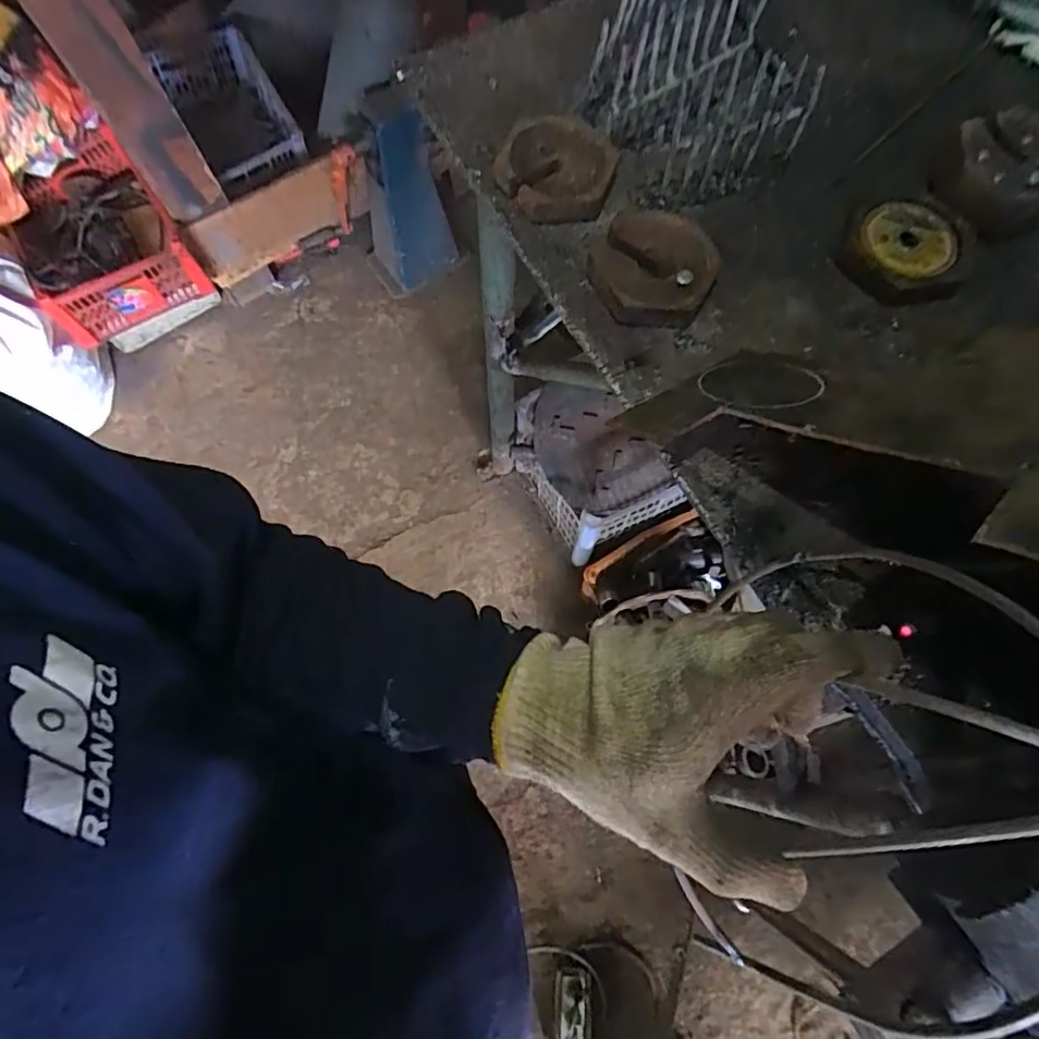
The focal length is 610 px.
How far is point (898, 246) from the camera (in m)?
0.515
